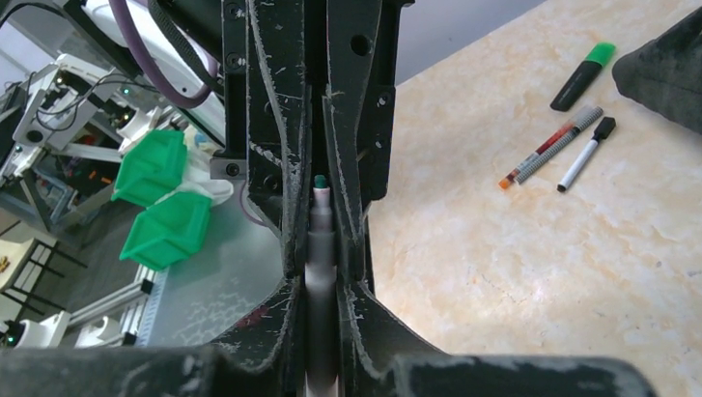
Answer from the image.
> Point <349, 259> — depth, in mm? Answer in a sentence.
I'd say 119 mm.
> nearer the camera? point <33, 48> or point <317, 298>
Tell me briefly.
Looks like point <317, 298>.
> Give me the depth of point <452, 42>. In mm, please. Tell me briefly.
Looks like 792 mm.
> Depth to point <10, 57>, please. In mm, please. Answer in a sentence.
That's 2847 mm.
> Which one is closer up, point <36, 326> or point <329, 298>? Answer in a sentence.
Point <329, 298> is closest.
